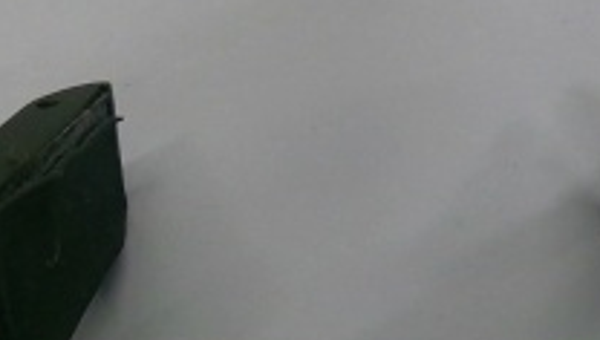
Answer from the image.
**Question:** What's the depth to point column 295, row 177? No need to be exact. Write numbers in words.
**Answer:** eleven centimetres

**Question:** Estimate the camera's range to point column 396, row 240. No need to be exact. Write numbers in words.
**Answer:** ten centimetres

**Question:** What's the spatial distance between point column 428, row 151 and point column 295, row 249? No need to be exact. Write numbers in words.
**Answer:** three centimetres

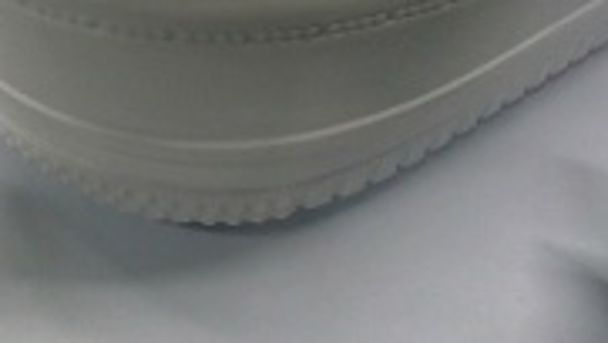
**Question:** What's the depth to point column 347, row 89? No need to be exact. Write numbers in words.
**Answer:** nine centimetres

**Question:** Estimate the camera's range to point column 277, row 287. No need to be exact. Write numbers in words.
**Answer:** twelve centimetres

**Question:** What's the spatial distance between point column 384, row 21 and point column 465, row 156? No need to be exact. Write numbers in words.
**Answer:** six centimetres

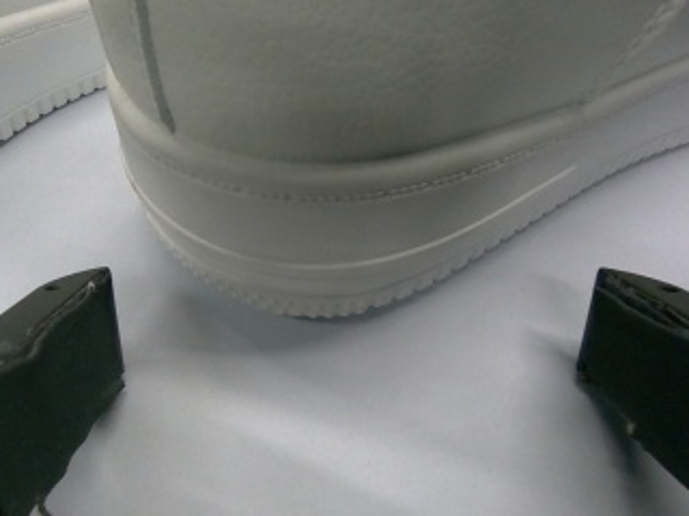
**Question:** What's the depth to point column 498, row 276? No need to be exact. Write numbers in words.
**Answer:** fourteen centimetres

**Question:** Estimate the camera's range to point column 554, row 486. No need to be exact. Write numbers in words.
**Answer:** eleven centimetres

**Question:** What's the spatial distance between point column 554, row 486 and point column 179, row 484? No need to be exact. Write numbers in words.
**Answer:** eight centimetres

